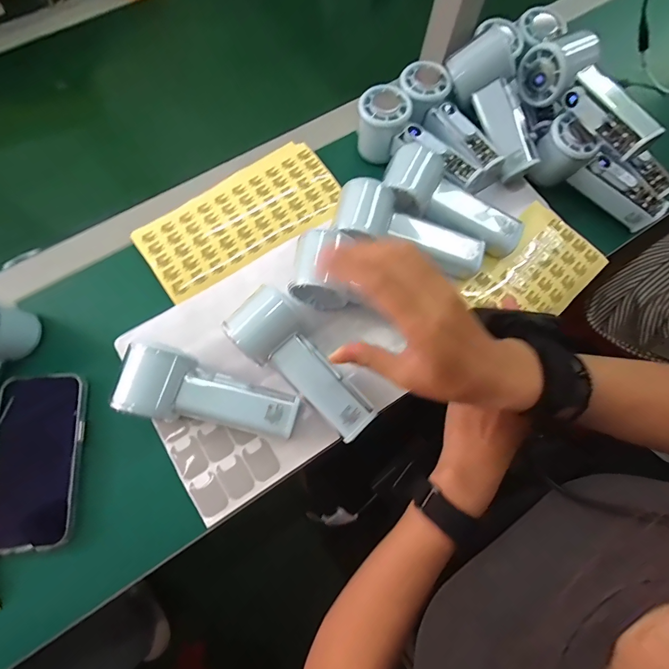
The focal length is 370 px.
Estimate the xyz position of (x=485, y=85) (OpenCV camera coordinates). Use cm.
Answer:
(16.3, -26.9, 39.5)

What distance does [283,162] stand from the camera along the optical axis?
42.5cm

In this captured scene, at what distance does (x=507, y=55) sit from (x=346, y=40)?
0.492 metres

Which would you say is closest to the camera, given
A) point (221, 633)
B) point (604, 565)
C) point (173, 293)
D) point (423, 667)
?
point (604, 565)

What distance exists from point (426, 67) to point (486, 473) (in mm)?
430

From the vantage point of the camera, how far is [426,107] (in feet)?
1.328

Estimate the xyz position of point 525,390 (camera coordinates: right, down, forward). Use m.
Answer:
(0.132, 0.039, 0.254)

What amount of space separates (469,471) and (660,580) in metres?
0.128

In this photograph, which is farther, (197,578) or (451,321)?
(197,578)

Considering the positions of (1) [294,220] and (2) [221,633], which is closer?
(1) [294,220]

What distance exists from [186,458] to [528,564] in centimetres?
28.3

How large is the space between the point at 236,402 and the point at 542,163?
423 millimetres

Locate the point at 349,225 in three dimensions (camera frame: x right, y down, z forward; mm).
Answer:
(14, -102, 345)

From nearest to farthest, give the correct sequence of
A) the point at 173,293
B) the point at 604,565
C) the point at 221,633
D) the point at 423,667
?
the point at 604,565 → the point at 423,667 → the point at 173,293 → the point at 221,633

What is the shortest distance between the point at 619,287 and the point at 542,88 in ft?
1.387

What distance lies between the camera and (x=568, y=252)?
15.87 inches

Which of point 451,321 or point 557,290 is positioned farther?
point 557,290

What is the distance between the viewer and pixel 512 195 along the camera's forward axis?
16.83 inches

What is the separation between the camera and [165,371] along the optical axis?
0.993 feet

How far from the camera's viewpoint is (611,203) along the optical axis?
41.7cm

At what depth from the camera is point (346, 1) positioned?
69.0 centimetres

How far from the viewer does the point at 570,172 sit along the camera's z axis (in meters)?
0.409

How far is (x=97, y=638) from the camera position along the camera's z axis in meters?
0.666
